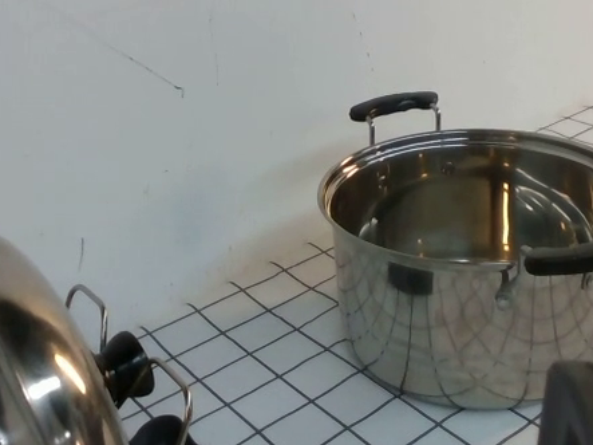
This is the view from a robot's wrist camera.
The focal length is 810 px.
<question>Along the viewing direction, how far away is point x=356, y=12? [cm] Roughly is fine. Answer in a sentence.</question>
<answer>The z-distance from the camera to point x=356, y=12 is 76 cm.</answer>
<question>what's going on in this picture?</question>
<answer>an open, shiny metal container with dark handles sits on a white surface with a dark grid pattern, with another shiny metal item partly in view on the left and a pale wall behind.</answer>
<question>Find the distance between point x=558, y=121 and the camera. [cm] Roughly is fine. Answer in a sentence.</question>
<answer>The distance from the camera to point x=558, y=121 is 104 cm.</answer>
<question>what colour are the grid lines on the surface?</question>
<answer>the grid lines are dark grey or black.</answer>
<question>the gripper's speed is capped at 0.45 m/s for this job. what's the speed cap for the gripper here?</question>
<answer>the gripper's speed cap is 0.45 m/s.</answer>
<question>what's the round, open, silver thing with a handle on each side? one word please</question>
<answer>pot</answer>
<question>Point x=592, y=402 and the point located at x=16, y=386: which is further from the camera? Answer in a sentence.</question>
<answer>In this photo, of point x=592, y=402 and the point located at x=16, y=386, the more distant one is the point located at x=16, y=386.</answer>
